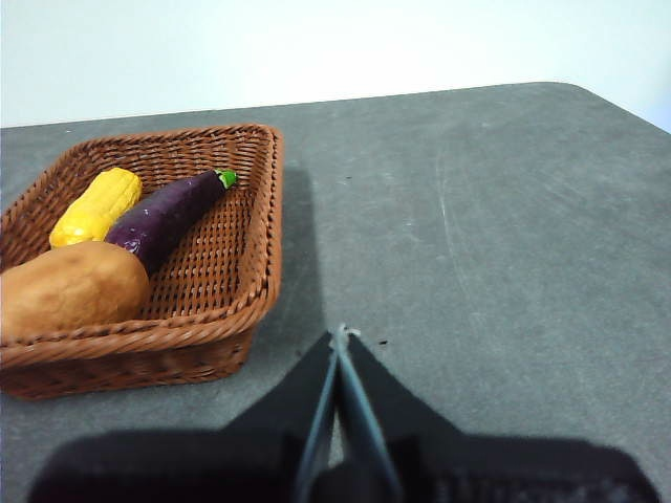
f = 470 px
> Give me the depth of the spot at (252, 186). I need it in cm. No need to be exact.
I'd estimate 43 cm.
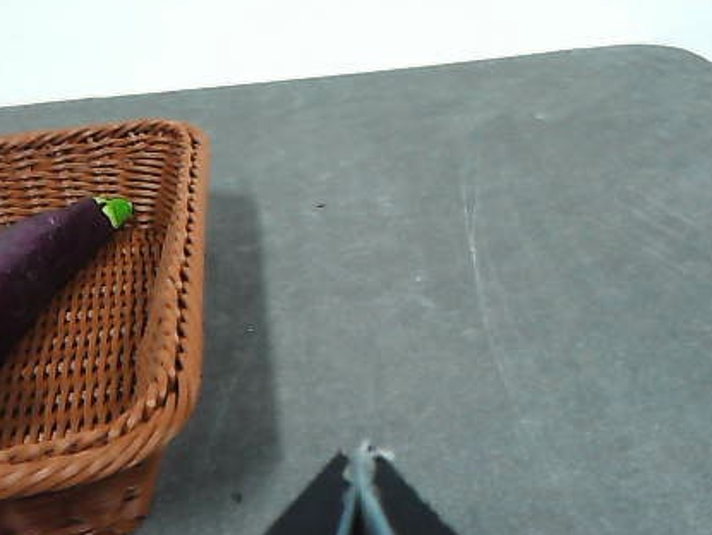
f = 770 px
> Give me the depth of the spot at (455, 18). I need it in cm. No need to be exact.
I'd estimate 73 cm.
